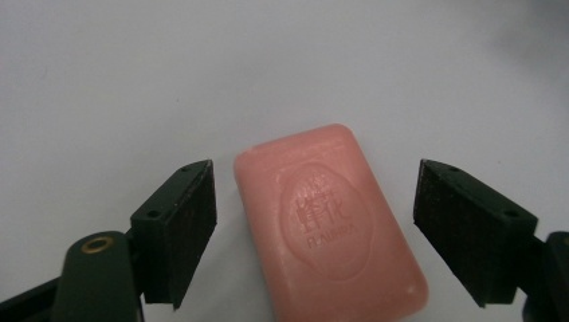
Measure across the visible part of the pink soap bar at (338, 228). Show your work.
Actual size ≈ 5.1 cm
Edges: (257, 252), (391, 213)
Size in pixels = √((391 - 257)² + (252 - 213)²) = 140 px
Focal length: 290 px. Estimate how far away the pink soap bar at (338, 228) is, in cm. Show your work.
Depth = focal length · actual size / size in pixels = 290 · 5.1 / 140 = 10.6 cm
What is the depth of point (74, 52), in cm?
17.3
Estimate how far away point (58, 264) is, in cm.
12.3
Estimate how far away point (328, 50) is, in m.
0.176
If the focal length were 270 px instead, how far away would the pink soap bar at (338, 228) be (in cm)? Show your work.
Depth = focal length · actual size / size in pixels = 270 · 5.1 / 140 = 9.8 cm
